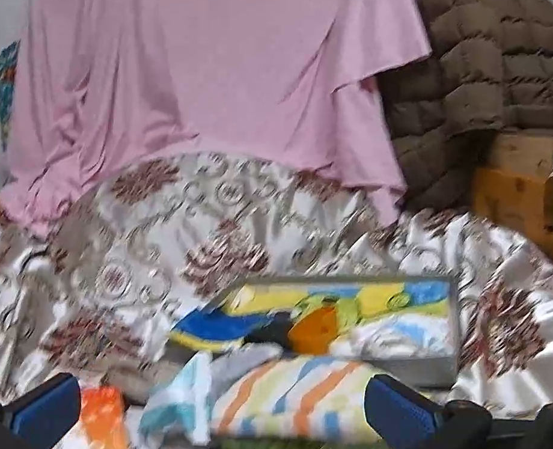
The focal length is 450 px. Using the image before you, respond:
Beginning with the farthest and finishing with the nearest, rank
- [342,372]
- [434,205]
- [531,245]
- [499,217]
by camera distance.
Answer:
[434,205] → [499,217] → [531,245] → [342,372]

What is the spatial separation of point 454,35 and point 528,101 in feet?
0.663

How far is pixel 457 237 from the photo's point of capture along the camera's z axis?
2.341 ft

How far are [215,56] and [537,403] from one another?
3.788 ft

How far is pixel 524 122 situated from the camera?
0.780m

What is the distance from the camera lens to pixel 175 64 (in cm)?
120.1

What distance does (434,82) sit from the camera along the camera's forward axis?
891 millimetres

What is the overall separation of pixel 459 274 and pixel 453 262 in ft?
0.270

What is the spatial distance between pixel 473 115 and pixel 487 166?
0.434 ft

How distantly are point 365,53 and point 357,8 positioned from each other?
13.5 cm

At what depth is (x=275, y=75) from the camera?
4.033ft

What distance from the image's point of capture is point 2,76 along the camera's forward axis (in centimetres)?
123.2

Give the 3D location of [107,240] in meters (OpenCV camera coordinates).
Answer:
(-0.309, 0.026, 0.778)

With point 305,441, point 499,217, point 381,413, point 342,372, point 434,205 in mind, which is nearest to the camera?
point 381,413

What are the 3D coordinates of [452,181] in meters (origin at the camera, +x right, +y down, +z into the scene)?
(0.366, -0.095, 0.878)

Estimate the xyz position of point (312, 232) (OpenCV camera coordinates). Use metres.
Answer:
(0.067, 0.014, 0.821)

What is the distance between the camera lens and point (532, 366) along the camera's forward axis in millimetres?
387

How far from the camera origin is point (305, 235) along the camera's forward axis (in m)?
0.815

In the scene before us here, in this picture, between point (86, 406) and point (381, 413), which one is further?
point (86, 406)

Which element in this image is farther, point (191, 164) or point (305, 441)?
point (191, 164)

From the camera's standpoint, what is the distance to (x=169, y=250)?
0.784 metres

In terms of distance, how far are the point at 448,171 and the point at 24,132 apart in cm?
117.8

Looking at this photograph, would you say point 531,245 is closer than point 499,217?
Yes
